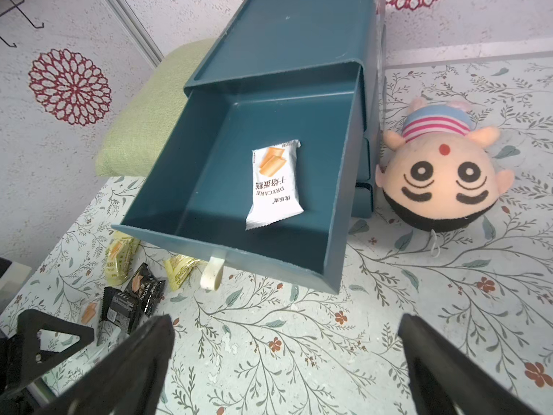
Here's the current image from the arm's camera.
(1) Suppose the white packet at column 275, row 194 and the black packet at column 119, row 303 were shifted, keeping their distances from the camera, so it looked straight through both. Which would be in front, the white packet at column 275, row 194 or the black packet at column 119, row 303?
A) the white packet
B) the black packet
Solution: A)
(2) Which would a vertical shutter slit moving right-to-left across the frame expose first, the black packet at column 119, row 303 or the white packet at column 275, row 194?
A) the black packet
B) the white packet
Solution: B)
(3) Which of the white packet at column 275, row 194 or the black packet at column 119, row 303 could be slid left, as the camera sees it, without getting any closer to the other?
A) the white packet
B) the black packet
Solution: B)
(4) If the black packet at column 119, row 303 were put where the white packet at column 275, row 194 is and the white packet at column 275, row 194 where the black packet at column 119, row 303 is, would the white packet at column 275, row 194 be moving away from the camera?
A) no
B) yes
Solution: B)
